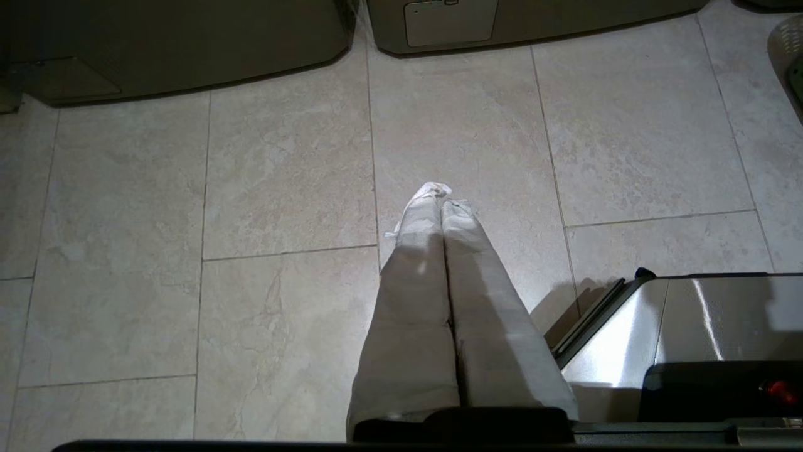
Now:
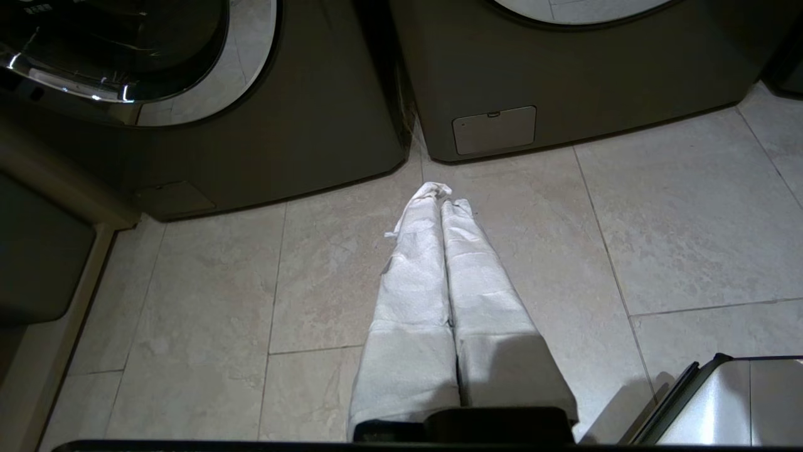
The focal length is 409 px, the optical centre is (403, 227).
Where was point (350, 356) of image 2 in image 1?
[291, 263]
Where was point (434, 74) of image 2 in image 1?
out of view
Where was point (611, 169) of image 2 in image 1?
[566, 74]
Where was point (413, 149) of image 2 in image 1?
[357, 35]
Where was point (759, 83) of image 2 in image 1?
out of view
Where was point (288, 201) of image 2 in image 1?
[212, 89]
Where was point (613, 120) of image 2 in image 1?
[576, 20]
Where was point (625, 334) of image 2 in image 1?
[559, 244]
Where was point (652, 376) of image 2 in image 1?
[577, 282]
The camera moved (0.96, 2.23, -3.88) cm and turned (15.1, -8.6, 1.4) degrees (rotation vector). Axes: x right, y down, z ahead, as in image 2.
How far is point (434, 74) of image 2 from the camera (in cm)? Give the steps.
Match in image 1: out of view, so can't triangulate
Estimated depth ≈ 71.4 cm
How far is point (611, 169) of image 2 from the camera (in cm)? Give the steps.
Match in image 1: (566, 74)
Lens distortion: small
Corrected for the turn = (566, 74) rotated by (-15.1, 8.6, -1.4) degrees = (626, 177)
Shift in x = 626 - 611 = 15 px
Pixels from centre = 626 - 403 = 223 px
Depth = (focal length × move right - pixels from centre × move ahead) / shift = (409 × 0.96 - 223 × (-3.88)) / 15 = (392.64 - (-865.24)) / 15 = 1257.88 / 15 = 83.9 cm
